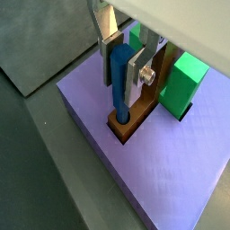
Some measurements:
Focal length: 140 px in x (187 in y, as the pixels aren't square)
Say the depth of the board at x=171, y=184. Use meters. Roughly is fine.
The depth is 0.16 m.
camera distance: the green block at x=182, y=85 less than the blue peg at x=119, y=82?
no
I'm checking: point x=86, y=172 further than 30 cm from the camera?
no
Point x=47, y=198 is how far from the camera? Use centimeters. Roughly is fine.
Point x=47, y=198 sits about 16 cm away.
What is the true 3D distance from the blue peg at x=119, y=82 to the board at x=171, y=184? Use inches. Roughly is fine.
Close to 4 in.
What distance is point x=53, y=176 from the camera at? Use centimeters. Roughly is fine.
20 cm, roughly.
